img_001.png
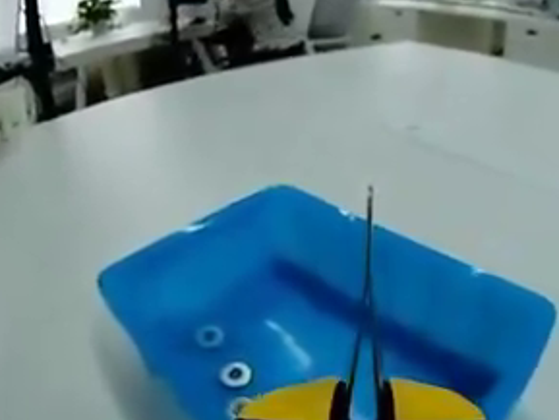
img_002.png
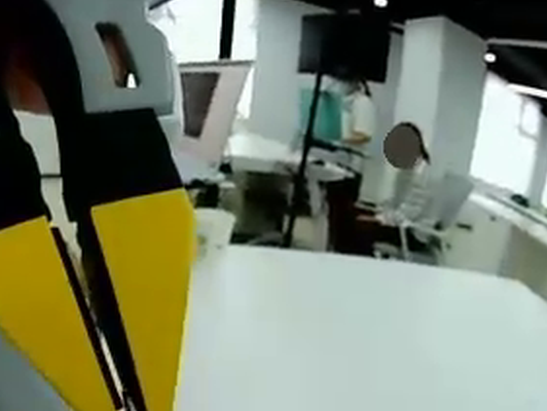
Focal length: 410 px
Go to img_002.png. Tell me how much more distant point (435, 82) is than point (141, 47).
Just about 3849 millimetres.

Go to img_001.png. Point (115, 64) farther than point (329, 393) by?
Roughly 2628 millimetres farther from the camera.

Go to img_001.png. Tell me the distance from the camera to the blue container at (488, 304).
It's 150 millimetres away.

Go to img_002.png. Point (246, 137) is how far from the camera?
It's roughly 3334 millimetres from the lens.

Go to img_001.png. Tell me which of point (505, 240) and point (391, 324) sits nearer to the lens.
Point (391, 324) is closer to the camera.

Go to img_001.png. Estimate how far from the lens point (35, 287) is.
Point (35, 287) sits about 255 millimetres away.

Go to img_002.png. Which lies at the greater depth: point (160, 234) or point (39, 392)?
Point (39, 392), I'd say.

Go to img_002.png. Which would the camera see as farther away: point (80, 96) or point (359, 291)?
Point (359, 291) is further.

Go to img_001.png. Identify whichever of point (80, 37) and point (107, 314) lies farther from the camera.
Point (80, 37) is the farther one.

